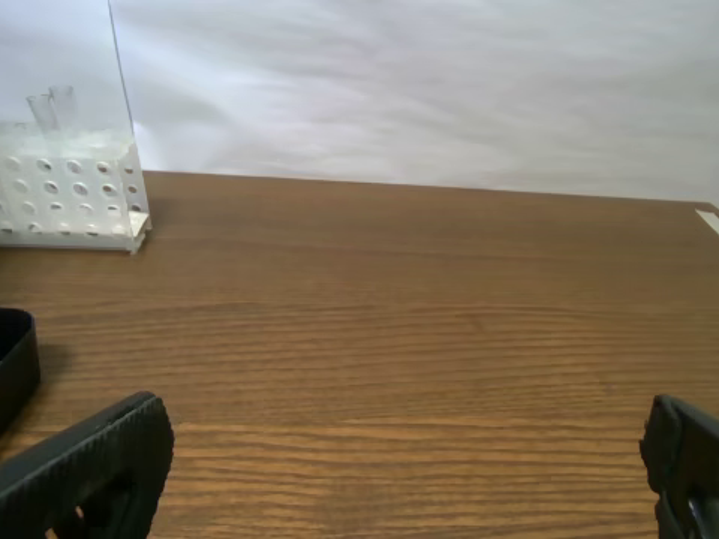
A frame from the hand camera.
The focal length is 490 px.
<question>Depth of the point at (150, 458) from the viewer?
A. 95 mm B. 45 mm</question>
<answer>A</answer>
<question>I'm wondering how far the point at (258, 343) is from the point at (150, 458).
A. 530 mm B. 271 mm</question>
<answer>B</answer>
<question>From where this photo was taken, how far away is the point at (625, 57)?
A. 3097 mm B. 977 mm C. 549 mm D. 1740 mm</question>
<answer>C</answer>
<question>I want to know how far the point at (493, 95) is from the camera.
A. 1215 mm B. 2588 mm C. 268 mm D. 570 mm</question>
<answer>D</answer>
<question>Could you estimate how far the point at (608, 160) is from the camera?
A. 621 mm B. 1238 mm C. 2466 mm</question>
<answer>A</answer>
<question>Report the point-to-point distance between the point at (608, 160) and the point at (493, 95).
A. 110 mm B. 325 mm C. 189 mm D. 558 mm</question>
<answer>C</answer>
